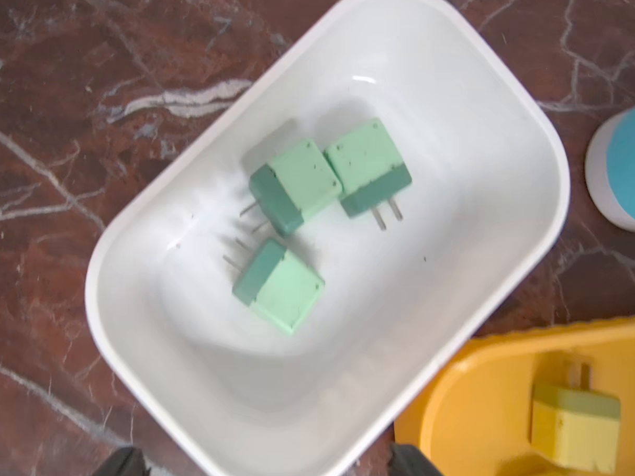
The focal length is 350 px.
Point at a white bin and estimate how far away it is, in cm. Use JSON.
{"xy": [461, 132], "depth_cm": 22.7}
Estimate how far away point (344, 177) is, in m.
0.217
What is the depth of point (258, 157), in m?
0.238
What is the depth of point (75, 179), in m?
0.234
